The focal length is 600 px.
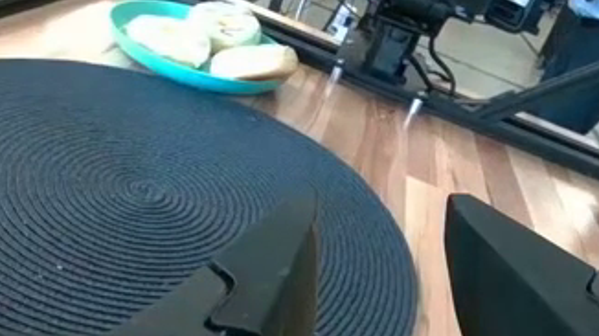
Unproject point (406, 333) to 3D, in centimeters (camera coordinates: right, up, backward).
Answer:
(6.6, -9.9, -36.5)

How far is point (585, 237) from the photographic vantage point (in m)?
0.58

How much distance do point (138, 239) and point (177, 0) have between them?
18.51 inches

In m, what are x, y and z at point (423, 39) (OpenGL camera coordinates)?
(0.172, 0.178, -0.804)

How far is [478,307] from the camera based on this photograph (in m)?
0.09

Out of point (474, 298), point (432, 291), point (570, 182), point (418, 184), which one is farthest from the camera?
point (570, 182)

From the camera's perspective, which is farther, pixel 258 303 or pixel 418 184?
pixel 418 184

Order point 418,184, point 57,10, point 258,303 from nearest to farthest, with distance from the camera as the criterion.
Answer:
point 258,303 < point 418,184 < point 57,10

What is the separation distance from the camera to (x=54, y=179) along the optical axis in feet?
1.26

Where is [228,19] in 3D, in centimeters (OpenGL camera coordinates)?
(-7.1, 15.3, -60.6)

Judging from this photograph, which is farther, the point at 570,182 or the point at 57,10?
the point at 570,182

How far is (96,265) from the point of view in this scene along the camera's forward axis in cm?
33.2

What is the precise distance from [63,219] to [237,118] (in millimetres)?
218

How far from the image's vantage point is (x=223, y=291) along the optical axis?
0.07 metres

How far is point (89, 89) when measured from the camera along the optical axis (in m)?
0.50

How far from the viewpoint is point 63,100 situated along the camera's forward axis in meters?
0.47

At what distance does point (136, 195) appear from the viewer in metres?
0.40

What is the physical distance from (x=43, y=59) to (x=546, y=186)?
0.54 meters

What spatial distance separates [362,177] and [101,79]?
24.2 cm

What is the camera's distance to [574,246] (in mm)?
556

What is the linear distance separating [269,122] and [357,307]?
9.26 inches

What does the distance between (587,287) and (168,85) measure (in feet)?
1.71

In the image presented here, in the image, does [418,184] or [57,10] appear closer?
[418,184]
